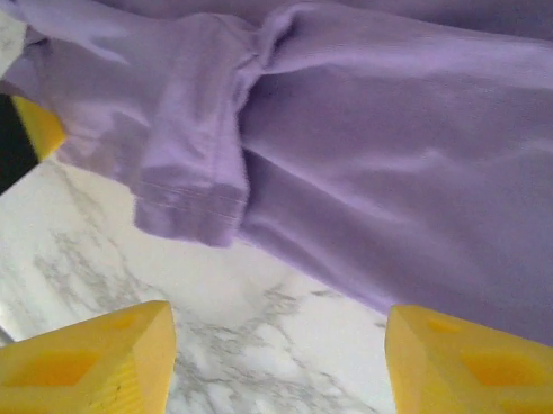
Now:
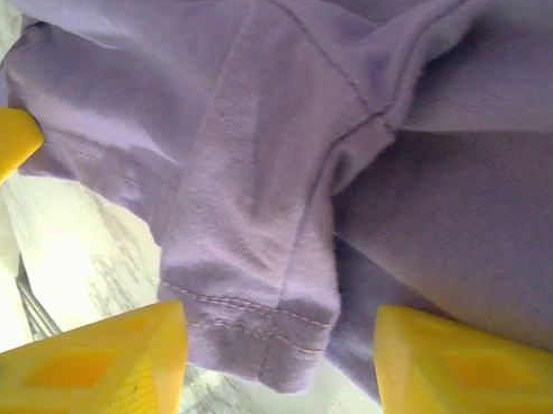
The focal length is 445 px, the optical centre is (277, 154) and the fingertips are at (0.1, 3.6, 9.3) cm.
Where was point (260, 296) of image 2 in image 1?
[200, 185]
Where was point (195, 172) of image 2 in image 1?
[164, 100]
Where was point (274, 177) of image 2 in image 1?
[207, 94]
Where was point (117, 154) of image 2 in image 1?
[111, 140]
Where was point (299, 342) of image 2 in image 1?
[222, 212]
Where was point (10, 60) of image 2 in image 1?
[13, 71]
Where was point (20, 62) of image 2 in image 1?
[22, 72]
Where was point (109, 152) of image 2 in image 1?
[106, 141]
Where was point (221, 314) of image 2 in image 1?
[176, 199]
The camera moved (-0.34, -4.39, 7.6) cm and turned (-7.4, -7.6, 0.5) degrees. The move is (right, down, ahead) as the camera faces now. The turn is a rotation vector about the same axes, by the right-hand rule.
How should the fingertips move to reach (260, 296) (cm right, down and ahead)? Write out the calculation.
Match in image 1: (200, 185)
Lens distortion: small
Without the rotation = (200, 185) rotated by (7.4, 7.6, -0.5) degrees = (260, 128)
Shift in y = 128 - 296 = -168 px
Pixels from centre = 128 - 154 = -26 px
Depth = (focal length · move down - pixels from centre · move ahead) / shift = (445 · (-4.39) - (-26) · 7.6) / (-168) = (-1953.55 - (-197.6)) / (-168) = -1755.95 / (-168) = 10.5 cm
Right of the camera = (x - centre x) · depth / focal length = (260 - 277) · 10.5 / 445 = -0.4 cm
Down from the camera = (y - centre y) · depth / focal length = (296 - 154) · 10.5 / 445 = 3.4 cm
Offset = (right, down, depth) - fingertips = (-0.4, 3.4, 10.5) - (0.1, 3.6, 9.3) = (-0.5, -0.2, 1.2) cm
Would closing now pinch that exact spot? maybe
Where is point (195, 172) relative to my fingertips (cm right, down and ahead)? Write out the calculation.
Match in image 1: (164, 100)
Lens distortion: small
Without the rotation = (164, 100) rotated by (7.4, 7.6, -0.5) degrees = (223, 43)
Shift in y = 43 - 172 = -129 px
Pixels from centre = 43 - 154 = -111 px
Depth = (focal length · move down - pixels from centre · move ahead) / shift = (445 · (-4.39) - (-111) · 7.6) / (-129) = (-1953.55 - (-843.6)) / (-129) = -1109.95 / (-129) = 8.6 cm
Right of the camera = (x - centre x) · depth / focal length = (195 - 277) · 8.6 / 445 = -1.6 cm
Down from the camera = (y - centre y) · depth / focal length = (172 - 154) · 8.6 / 445 = 0.3 cm
Offset = (right, down, depth) - fingertips = (-1.6, 0.3, 8.6) - (0.1, 3.6, 9.3) = (-1.7, -3.3, -0.7) cm
Would closing now pinch that exact spot? no
